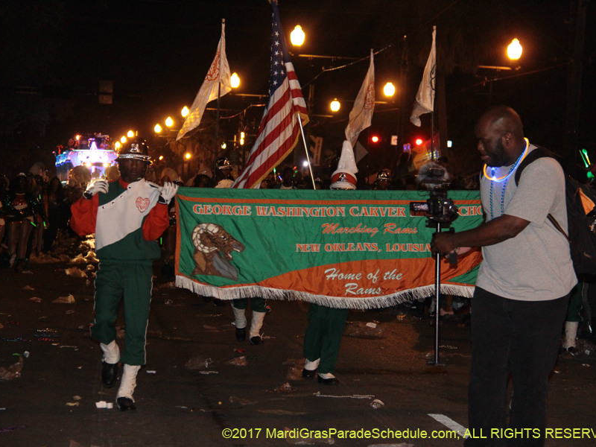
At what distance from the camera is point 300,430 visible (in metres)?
5.35

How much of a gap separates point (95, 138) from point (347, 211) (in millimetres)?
60198

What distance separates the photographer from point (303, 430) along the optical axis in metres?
5.33

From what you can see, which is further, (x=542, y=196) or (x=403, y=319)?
(x=403, y=319)

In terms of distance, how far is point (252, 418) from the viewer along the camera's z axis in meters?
5.59

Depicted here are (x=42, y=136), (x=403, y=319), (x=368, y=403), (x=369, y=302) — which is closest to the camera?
(x=368, y=403)

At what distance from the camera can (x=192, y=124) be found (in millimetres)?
10249

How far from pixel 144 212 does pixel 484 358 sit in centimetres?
303

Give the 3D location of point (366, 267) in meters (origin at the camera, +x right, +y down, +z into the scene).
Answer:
(0.76, 0.49, 7.78)

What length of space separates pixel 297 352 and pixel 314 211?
1.66 meters

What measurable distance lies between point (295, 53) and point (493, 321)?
19.6 m

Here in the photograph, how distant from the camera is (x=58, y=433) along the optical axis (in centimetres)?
502

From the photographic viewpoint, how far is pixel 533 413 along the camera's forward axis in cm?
406

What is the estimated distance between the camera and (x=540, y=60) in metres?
37.6

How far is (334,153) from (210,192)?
17.9 meters

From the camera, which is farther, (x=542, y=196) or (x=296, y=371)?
(x=296, y=371)

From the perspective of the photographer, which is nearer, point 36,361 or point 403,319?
point 36,361

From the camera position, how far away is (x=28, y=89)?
28.3 metres

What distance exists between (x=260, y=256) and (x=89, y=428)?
2.97m

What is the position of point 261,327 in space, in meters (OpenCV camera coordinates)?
(-0.49, 1.40, 9.55)

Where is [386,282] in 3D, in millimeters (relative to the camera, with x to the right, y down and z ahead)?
(974, 654, 7832)

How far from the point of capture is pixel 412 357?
26.6 ft

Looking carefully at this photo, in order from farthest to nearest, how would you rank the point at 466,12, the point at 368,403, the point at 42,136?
1. the point at 42,136
2. the point at 466,12
3. the point at 368,403
